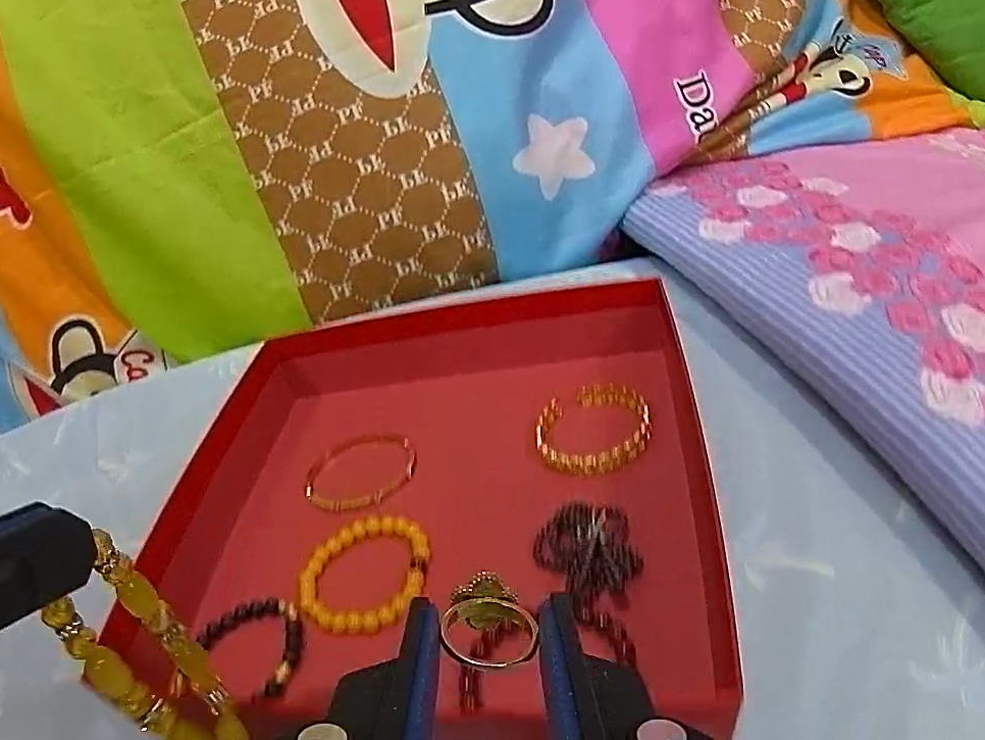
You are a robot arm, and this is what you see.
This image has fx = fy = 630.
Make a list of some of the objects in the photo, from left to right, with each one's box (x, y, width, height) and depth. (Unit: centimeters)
1. gold bracelet: [298, 515, 132, 119]; 25.4 cm
2. dark bead necklace: [533, 502, 111, 104]; 24.6 cm
3. gold bracelet: [535, 384, 117, 92]; 29.0 cm

